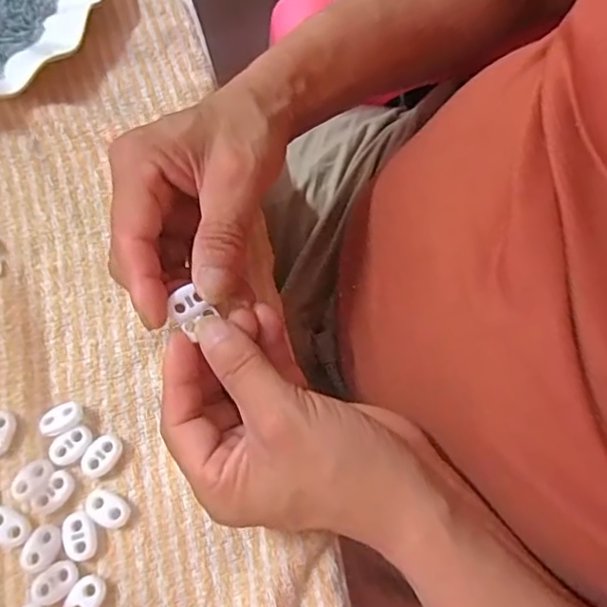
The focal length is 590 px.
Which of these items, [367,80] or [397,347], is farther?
[367,80]

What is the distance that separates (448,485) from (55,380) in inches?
8.21

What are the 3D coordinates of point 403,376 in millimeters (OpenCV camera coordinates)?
(51, 37, 297)

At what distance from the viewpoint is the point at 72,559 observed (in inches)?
11.02

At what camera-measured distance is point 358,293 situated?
0.33m

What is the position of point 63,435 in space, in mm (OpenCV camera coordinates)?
(-123, 68, 300)

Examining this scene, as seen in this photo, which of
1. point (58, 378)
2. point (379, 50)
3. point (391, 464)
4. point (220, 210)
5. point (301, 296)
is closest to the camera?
point (391, 464)

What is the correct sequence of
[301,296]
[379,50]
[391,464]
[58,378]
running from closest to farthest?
[391,464] → [58,378] → [379,50] → [301,296]

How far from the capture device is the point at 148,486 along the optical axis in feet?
0.98

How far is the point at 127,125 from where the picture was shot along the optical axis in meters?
0.37

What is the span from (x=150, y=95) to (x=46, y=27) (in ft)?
0.28

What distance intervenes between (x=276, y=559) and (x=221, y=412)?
0.08m

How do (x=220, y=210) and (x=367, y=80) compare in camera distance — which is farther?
(x=367, y=80)

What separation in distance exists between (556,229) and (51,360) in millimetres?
262

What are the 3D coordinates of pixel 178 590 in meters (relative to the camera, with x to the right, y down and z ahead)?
(-0.060, 0.138, 0.283)

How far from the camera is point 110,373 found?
1.045 feet

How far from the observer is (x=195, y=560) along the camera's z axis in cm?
28.8

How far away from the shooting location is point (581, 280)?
0.800 feet

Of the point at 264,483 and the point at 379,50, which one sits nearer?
the point at 264,483

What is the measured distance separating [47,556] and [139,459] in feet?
0.20

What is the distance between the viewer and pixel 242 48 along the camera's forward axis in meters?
1.17

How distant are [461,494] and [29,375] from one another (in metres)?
0.23

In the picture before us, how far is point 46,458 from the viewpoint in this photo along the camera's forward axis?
29.9cm
